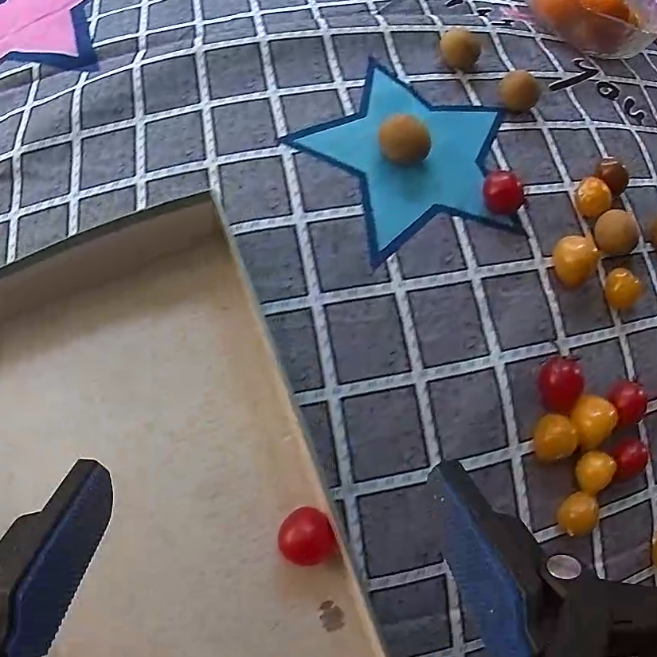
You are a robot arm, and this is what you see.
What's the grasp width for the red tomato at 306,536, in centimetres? 2.3 cm
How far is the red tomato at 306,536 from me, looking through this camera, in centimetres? The camera is 17.8 cm from the red tomato at 306,536.
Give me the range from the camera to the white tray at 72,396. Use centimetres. About 21.8 cm from the camera.
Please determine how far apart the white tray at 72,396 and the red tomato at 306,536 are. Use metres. It comes to 0.123 m.
